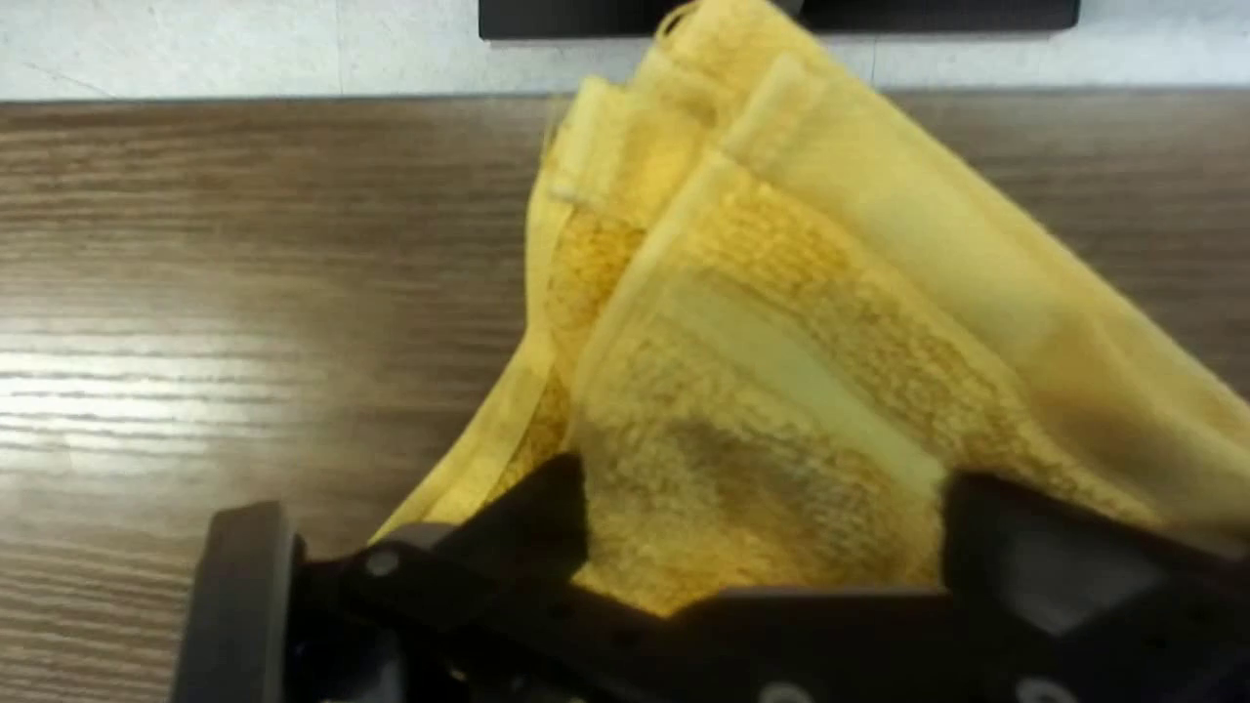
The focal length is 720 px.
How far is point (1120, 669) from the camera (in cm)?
7.2
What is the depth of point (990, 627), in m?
0.09
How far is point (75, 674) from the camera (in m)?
0.18
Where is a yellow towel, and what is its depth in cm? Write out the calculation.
Position in the image: (835, 396)
Edges: (528, 246), (1174, 527)
Size in the image = √((1174 − 528)² + (527 − 246)²) = 704 px
Physical size ≈ 11.9 cm
Distance = focal length × physical size ÷ size in the image = 720 × 11.9 ÷ 704 = 12.2 cm
